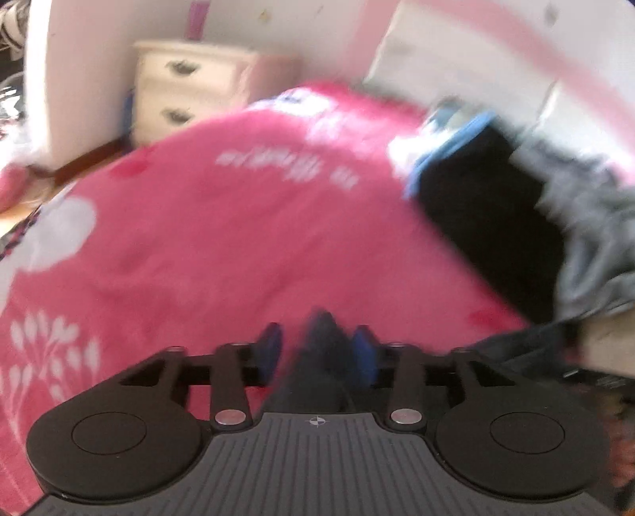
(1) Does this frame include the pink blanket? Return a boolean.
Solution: True
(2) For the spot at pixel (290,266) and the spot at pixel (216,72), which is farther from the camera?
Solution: The more distant is the spot at pixel (216,72).
